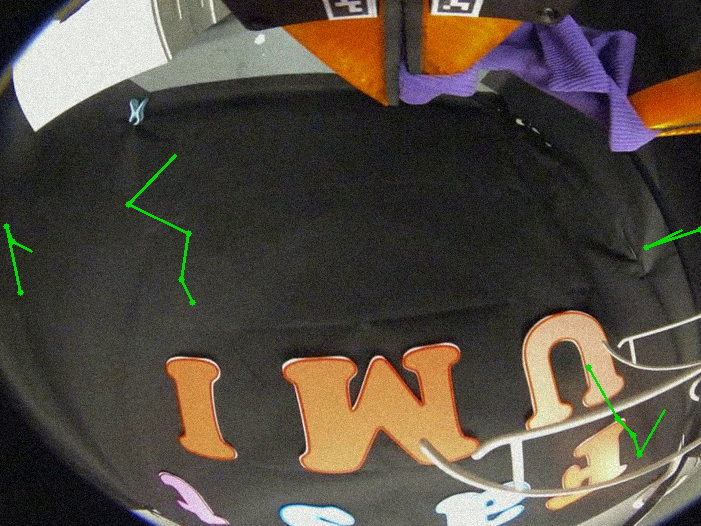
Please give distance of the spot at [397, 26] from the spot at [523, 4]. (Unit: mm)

38 mm.

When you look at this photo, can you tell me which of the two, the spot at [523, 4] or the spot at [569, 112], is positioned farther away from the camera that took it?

The spot at [569, 112].

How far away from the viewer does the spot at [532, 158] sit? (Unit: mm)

598 mm.

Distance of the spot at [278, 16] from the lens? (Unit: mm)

55 mm.

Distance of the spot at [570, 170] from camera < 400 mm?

Nope.

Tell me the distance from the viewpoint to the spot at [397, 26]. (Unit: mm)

64 mm.

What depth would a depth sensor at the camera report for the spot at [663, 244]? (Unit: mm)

413 mm.

